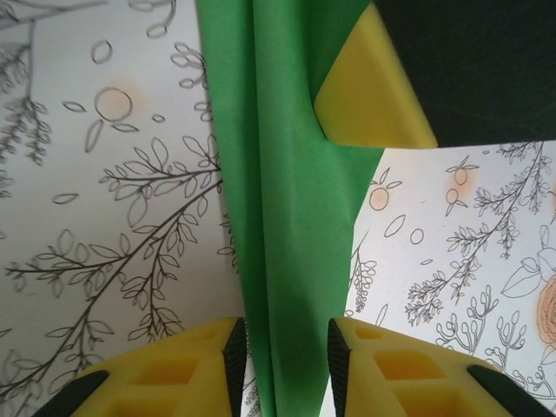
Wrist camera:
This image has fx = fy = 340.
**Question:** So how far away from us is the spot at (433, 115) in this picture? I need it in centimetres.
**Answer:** 7.4

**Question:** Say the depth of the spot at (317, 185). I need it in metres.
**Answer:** 0.109

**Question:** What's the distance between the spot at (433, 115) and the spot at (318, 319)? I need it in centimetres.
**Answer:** 7.1

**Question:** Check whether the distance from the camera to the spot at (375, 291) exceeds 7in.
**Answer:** Nope.

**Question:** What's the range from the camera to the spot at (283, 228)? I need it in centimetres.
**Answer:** 10.4

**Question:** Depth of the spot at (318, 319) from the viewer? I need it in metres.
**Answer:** 0.112

